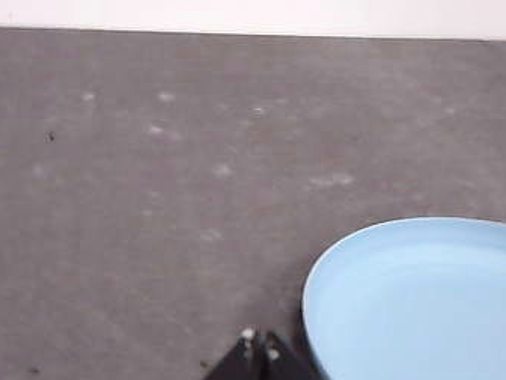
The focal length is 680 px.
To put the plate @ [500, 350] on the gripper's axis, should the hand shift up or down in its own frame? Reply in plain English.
In the gripper's frame, pointing straight at the plate @ [500, 350] requires the gripper to move down.

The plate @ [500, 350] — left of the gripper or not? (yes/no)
no

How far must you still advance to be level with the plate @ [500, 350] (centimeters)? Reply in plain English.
The plate @ [500, 350] lies ahead of the gripper tips, along the gripper axis, by 17.7 centimeters.

